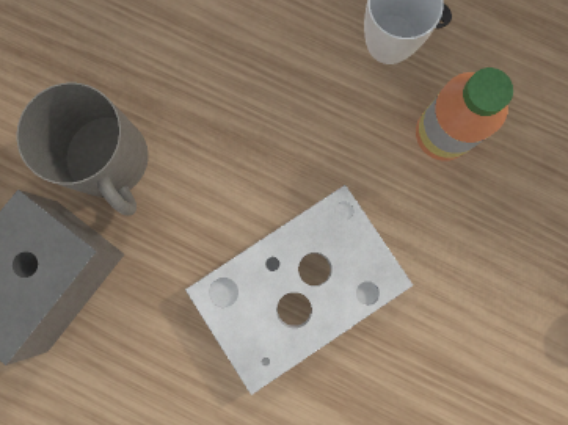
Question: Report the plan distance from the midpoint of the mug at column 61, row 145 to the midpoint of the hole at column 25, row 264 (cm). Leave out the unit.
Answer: 9.8

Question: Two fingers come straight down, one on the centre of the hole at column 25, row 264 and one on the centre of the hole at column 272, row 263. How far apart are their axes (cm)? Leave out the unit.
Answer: 17.6

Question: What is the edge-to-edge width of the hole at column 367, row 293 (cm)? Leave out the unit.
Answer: 1.9

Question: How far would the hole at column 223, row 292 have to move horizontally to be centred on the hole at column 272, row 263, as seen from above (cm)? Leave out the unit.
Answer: 4.5

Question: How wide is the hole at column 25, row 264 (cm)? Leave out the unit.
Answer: 1.9

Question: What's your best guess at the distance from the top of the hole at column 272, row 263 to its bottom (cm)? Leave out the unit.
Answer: 1.8

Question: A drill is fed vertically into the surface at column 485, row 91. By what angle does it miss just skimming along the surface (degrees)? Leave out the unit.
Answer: 90

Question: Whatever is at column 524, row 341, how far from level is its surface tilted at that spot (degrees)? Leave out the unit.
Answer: 0

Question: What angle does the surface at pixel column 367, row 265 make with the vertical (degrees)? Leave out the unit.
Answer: 90

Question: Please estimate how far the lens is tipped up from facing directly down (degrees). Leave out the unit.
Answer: 5

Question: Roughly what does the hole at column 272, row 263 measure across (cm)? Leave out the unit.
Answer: 1.2

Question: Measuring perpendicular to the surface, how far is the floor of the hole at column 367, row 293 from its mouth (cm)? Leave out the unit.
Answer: 1.1

